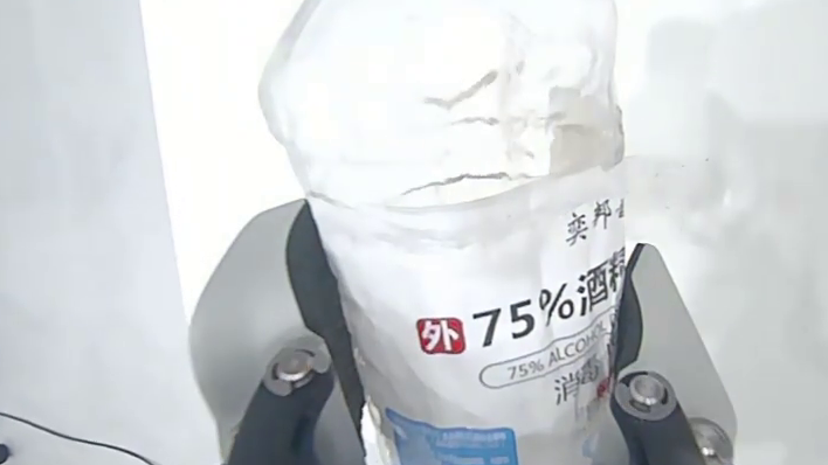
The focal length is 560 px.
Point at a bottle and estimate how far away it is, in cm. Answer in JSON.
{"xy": [439, 103], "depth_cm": 8.1}
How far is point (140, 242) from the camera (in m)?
1.203
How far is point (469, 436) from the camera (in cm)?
10.8
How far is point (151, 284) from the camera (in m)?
1.222
